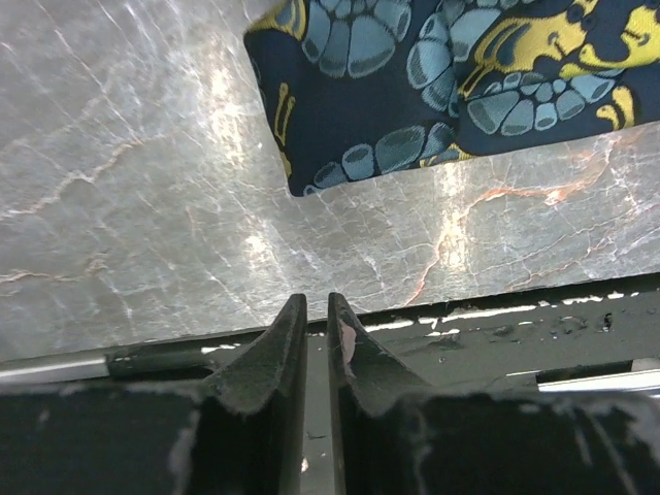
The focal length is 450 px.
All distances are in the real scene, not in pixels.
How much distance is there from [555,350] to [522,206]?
7.8 centimetres

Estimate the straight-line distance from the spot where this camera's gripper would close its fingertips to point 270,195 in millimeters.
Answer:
53

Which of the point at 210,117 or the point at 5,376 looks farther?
the point at 5,376

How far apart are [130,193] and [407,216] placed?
0.369ft

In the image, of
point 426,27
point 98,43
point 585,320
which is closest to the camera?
point 426,27

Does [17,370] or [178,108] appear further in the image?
[17,370]

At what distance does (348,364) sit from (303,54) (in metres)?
0.078

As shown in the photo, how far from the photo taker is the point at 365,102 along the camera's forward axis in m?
0.110

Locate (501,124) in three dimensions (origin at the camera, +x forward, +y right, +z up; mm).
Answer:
(164, 63, 45)

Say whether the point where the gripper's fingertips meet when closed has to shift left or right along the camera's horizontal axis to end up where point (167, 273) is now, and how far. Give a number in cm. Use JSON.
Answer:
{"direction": "left", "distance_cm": 6.6}

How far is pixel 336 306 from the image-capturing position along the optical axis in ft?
0.419

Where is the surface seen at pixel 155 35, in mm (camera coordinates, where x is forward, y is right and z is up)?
(153, -61, 74)

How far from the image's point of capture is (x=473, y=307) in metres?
0.205

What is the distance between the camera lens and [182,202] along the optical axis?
17.9 centimetres

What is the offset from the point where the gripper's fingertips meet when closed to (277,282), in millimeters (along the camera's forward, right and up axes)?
(46, -18, 4)

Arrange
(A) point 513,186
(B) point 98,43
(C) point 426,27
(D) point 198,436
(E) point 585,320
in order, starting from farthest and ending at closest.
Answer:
(E) point 585,320 → (A) point 513,186 → (B) point 98,43 → (C) point 426,27 → (D) point 198,436

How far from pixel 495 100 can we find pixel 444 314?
95 mm

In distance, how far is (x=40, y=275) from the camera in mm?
190

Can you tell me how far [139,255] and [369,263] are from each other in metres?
0.098

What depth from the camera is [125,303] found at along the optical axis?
0.646ft

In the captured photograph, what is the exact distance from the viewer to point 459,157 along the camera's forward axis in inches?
6.73

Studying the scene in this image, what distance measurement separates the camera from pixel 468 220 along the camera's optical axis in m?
0.187

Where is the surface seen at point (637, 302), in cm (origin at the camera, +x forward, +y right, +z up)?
(20.6, 14.2, -2.5)

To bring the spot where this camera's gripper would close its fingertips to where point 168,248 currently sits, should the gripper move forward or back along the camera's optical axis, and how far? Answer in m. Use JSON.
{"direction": "forward", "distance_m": 0.037}

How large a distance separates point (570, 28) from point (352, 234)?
10.4cm

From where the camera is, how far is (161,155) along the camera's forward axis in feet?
0.560

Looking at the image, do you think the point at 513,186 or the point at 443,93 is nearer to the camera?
the point at 443,93
